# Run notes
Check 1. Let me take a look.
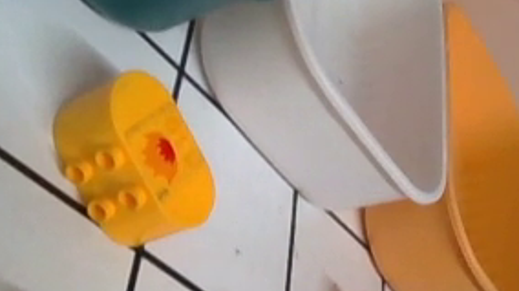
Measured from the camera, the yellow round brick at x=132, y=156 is 25.3 centimetres away.
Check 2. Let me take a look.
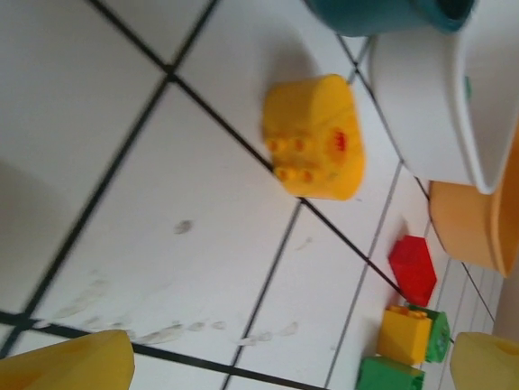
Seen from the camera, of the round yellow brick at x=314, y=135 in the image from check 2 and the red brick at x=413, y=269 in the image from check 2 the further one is the red brick.
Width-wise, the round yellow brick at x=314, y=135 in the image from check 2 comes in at 5.1 centimetres.
